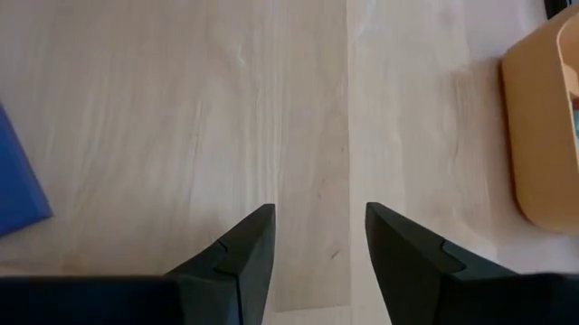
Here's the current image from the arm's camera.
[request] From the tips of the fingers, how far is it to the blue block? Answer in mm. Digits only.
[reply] 110
